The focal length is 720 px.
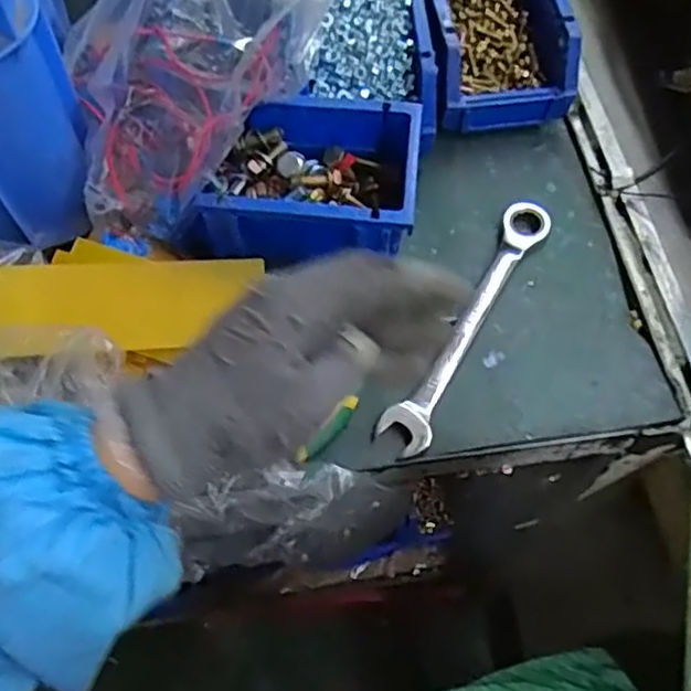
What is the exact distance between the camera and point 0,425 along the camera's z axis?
27.0 cm

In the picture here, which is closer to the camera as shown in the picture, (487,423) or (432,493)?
(487,423)

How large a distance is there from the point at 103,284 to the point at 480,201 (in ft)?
0.907

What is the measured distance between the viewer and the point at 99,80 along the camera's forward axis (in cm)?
48.0

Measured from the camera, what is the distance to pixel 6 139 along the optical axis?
1.432 feet

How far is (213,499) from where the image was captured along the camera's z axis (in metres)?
0.430

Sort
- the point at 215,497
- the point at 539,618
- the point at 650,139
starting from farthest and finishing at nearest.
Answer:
the point at 539,618, the point at 650,139, the point at 215,497

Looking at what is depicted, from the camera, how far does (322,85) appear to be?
521 millimetres

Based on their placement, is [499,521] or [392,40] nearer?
[392,40]

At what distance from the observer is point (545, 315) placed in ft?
1.607

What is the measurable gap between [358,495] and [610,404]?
17.2cm

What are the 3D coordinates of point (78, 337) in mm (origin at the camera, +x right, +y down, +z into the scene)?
(-141, -4, 380)

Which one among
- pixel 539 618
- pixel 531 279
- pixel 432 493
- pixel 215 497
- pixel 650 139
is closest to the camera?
pixel 215 497

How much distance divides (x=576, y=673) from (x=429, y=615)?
52.9 cm

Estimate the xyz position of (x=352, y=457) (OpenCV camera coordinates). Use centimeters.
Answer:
(0.4, 6.9, 44.5)

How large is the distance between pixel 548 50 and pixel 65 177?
36.2cm

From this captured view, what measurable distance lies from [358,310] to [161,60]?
32.4 centimetres

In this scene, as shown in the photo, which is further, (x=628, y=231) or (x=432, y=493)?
(x=432, y=493)

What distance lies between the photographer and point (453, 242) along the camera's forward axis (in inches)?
20.51

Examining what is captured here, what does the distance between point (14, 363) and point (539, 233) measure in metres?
0.361

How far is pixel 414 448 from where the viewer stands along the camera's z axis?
44.4 cm

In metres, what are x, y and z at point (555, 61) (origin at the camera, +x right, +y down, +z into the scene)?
(0.155, -0.210, 0.532)

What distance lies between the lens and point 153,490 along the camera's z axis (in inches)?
10.79
